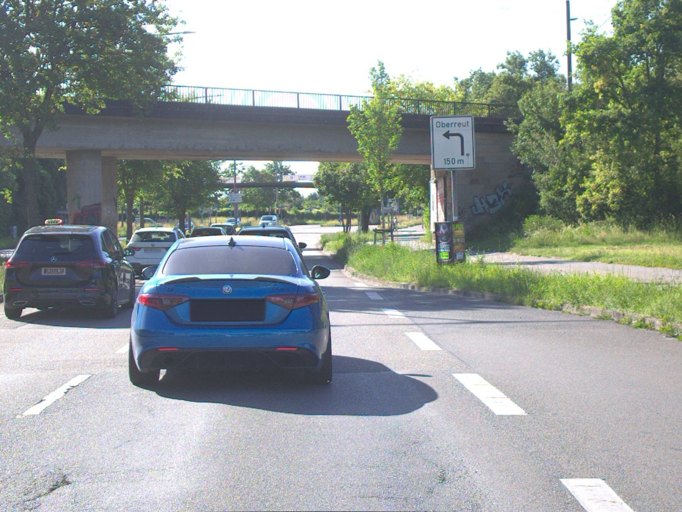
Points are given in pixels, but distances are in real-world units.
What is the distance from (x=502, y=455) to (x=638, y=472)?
38.0 inches

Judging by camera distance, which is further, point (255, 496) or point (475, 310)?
point (475, 310)

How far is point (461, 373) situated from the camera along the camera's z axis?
1522 centimetres

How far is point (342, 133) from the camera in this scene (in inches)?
2549

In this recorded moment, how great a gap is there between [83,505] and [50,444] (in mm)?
2149

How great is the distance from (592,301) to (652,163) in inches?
1333

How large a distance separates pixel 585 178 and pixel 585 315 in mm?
38164

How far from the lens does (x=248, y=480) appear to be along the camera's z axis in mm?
8784

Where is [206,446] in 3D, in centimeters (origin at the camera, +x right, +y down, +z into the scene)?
(-93, 130, 1005)

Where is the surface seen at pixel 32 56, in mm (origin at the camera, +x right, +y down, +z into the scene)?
(-7955, -5118, 37540)

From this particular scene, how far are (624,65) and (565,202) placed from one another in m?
6.58

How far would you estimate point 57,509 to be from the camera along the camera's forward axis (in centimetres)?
798

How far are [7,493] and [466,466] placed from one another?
9.70ft

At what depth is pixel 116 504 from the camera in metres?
8.04

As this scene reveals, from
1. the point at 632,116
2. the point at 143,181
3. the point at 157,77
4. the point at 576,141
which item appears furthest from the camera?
the point at 143,181

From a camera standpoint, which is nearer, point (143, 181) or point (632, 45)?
point (632, 45)

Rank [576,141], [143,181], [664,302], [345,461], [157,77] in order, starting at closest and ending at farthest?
[345,461]
[664,302]
[157,77]
[576,141]
[143,181]

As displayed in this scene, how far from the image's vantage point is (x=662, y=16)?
5782cm

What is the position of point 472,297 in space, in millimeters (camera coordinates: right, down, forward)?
(2673, 833, 29654)

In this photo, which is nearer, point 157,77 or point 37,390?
point 37,390

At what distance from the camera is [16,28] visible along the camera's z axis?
38.4 m

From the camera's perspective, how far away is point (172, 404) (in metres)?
12.5

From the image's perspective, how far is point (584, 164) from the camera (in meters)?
61.6
